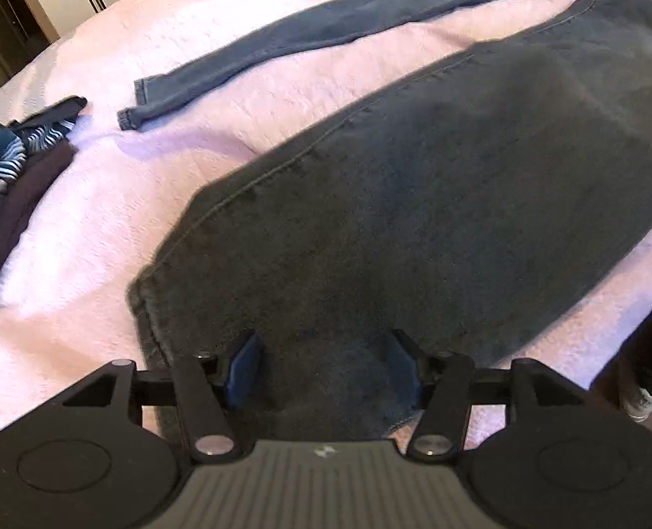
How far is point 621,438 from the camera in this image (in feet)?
0.165

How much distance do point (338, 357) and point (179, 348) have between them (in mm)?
80

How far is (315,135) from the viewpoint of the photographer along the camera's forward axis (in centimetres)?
19.5

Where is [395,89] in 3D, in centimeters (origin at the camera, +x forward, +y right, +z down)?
(20.2, 4.1, -10.5)

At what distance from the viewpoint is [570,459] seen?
0.049 m

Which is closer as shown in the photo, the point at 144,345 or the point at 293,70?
the point at 144,345

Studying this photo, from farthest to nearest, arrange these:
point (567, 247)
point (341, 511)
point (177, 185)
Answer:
point (177, 185)
point (567, 247)
point (341, 511)

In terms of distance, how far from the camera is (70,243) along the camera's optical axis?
23.7 centimetres

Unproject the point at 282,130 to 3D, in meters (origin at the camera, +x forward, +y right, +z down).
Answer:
(0.242, -0.030, -0.092)

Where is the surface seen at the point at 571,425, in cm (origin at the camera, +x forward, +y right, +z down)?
(5.8, 5.0, 3.4)

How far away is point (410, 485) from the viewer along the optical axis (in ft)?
0.173

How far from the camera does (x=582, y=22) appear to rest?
10.03 inches

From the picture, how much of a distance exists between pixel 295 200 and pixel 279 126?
9.3 cm

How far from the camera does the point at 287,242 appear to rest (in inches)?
6.91

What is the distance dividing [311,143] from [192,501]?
0.178 metres

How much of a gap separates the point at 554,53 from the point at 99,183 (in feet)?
1.278

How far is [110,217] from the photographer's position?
243 millimetres

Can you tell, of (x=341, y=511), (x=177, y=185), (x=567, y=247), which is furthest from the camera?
(x=177, y=185)

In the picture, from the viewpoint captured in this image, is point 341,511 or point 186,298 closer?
point 341,511

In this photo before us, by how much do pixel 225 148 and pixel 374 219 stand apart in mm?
139

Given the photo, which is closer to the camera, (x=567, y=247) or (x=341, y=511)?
(x=341, y=511)

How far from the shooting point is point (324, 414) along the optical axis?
140 millimetres

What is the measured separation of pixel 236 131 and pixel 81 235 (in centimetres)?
14.5
